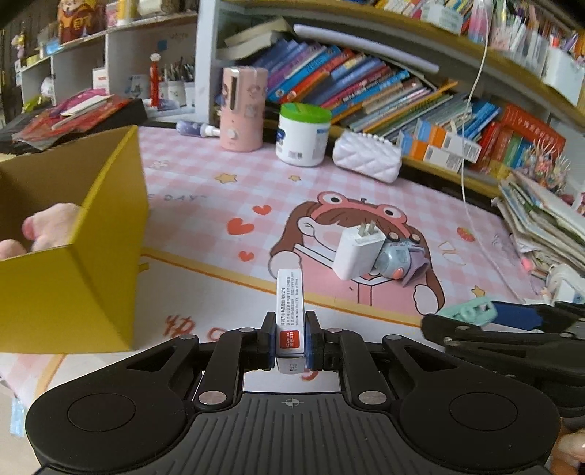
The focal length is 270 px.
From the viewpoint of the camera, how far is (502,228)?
1.476 ft

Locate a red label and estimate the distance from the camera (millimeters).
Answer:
[290,339], 126 millimeters

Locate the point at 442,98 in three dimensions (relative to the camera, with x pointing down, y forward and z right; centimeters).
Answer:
(-33.7, 46.3, 32.4)

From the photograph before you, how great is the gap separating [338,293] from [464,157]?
1.489 ft

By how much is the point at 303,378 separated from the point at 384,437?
169 mm

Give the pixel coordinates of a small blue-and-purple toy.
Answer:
[400, 261]

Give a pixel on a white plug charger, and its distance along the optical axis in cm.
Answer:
(360,252), 26.6 cm

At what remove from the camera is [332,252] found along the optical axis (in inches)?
12.62

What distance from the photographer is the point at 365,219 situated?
381 mm

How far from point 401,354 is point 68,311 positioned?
0.199 metres

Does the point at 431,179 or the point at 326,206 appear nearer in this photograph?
the point at 326,206

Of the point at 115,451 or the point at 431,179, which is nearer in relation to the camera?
the point at 115,451

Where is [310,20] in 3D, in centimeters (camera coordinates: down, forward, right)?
(-53.1, 45.6, 3.7)

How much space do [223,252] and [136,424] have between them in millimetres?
256

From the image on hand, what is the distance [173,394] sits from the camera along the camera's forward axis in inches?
2.29

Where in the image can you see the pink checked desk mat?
(227,205)

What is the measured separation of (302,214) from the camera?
1.206ft

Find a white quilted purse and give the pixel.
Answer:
[368,159]

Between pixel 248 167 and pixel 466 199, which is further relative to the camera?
pixel 466 199

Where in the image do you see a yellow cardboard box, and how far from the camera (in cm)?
(84, 263), 12.6 cm

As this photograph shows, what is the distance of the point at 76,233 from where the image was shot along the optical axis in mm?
119

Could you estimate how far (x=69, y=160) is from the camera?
0.240 m

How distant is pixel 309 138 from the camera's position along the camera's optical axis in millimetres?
439
